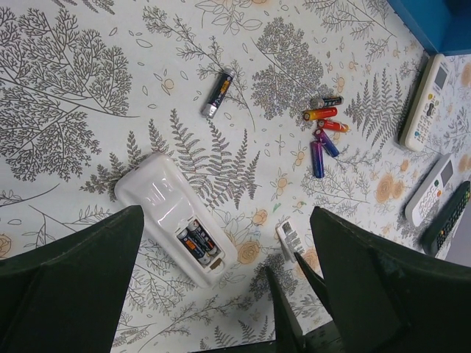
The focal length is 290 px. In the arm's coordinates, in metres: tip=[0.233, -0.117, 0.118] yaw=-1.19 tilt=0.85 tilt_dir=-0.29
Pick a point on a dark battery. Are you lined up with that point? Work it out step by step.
Dark battery: pixel (196, 232)
Where the gripper would land if lowered straight down: (163, 180)
Gap right in the picture ≈ 0.026 m
Gap up in the picture ≈ -0.048 m
Picture right, in the arm's axes = (cos(yaw), sin(yaw)) = (cos(-1.19), sin(-1.19)) = (0.372, -0.928)
Picture up, in the arm's axes = (-sin(yaw), cos(yaw)) = (0.928, 0.372)
Move = gap right × picture right + gap up × picture up = 0.026 × (0.372, -0.928) + (-0.048) × (0.928, 0.372) = (-0.035, -0.042) m
Target = tip + move = (0.233, -0.117) + (-0.035, -0.042) = (0.198, -0.159) m
Distance to move = √((-0.035)² + (-0.042)²) = 0.055 m
Lined up (within 0.02 m)? 0.055 ≥ 0.02, so no
